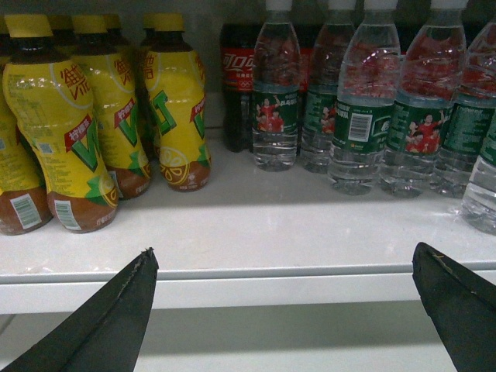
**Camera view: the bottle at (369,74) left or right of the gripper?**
right

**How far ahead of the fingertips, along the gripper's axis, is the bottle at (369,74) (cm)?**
27.1 centimetres

